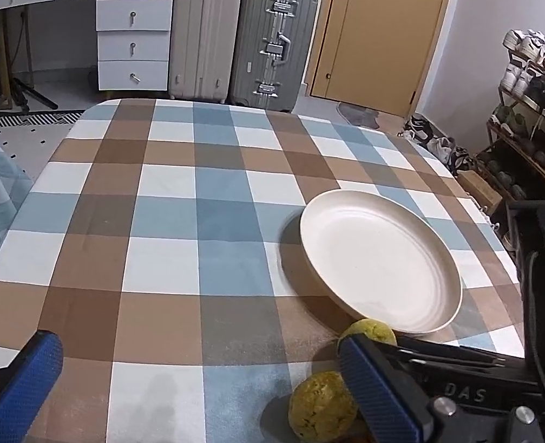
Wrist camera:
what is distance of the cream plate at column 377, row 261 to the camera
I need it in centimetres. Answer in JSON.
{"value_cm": 40.1}
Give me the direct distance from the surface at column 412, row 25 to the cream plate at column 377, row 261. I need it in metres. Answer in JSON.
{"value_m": 2.624}
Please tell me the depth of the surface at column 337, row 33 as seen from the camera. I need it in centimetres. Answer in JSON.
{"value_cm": 218.0}
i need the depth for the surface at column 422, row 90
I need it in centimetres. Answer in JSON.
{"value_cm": 257.8}
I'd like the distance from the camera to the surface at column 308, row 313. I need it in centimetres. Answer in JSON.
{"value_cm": 32.1}
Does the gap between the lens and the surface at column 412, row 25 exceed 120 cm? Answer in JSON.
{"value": true}
